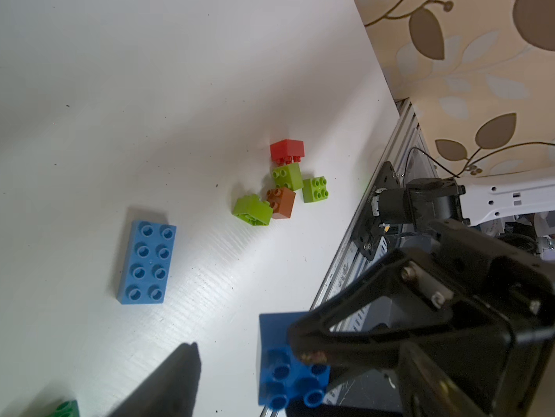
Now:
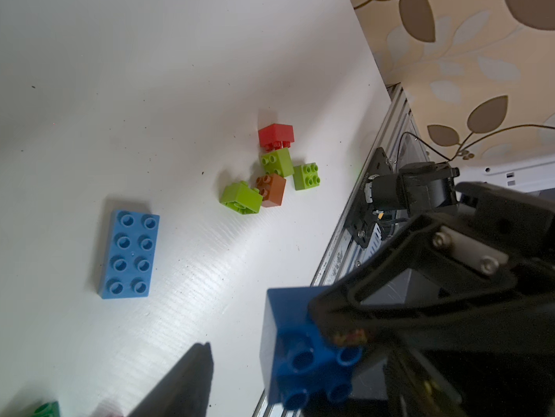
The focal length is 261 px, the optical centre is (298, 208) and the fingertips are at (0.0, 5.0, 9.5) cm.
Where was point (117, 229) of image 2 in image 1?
[137, 238]
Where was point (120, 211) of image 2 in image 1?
[141, 221]
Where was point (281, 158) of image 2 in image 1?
[291, 172]
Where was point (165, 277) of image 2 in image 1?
[179, 285]
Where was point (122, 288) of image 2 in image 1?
[139, 294]
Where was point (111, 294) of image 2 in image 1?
[129, 300]
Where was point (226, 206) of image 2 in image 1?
[238, 218]
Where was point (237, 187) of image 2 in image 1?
[249, 200]
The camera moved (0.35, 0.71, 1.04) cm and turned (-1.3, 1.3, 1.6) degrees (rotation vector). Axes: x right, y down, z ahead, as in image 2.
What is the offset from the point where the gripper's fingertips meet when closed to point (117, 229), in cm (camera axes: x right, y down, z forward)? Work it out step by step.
Same point in image 1: (137, 238)
Lens distortion: small
Corrected for the turn = (137, 238) rotated by (1.3, -1.3, -1.6) degrees = (130, 237)
Shift in x = 130 - 117 = 13 px
Pixels from centre = 130 - 298 = -168 px
Depth = (focal length × move right - pixels from centre × move ahead) / shift = (261 × 0.35 - (-168) × 1.04) / 13 = (91.35 - (-174.72)) / 13 = 266.07 / 13 = 20.5 cm
Right of the camera ≈ -14.3 cm
Down from the camera ≈ 1.5 cm
From the fingertips = (right, down, depth) - fingertips = (-14.3, 1.5, 20.5) - (0.0, 5.0, 9.5) = (-14.3, -3.5, 11.0) cm
If I closed now, would that point be between the fingertips? no
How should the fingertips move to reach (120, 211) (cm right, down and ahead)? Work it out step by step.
Same point in image 1: (141, 221)
Lens distortion: small
Corrected for the turn = (141, 221) rotated by (1.3, -1.3, -1.6) degrees = (133, 220)
Shift in x = 133 - 120 = 13 px
Pixels from centre = 133 - 298 = -165 px
Depth = (focal length × move right - pixels from centre × move ahead) / shift = (261 × 0.35 - (-165) × 1.04) / 13 = (91.35 - (-171.6)) / 13 = 262.95 / 13 = 20.2 cm
Right of the camera = (x - centre x) × depth / focal length = (120 - 298) × 20.2 / 261 = -13.8 cm
Down from the camera = (y - centre y) × depth / focal length = (211 - 208) × 20.2 / 261 = 0.2 cm
From the fingertips = (right, down, depth) - fingertips = (-13.8, 0.2, 20.2) - (0.0, 5.0, 9.5) = (-13.8, -4.8, 10.7) cm
If I closed now, would that point be between the fingertips? no
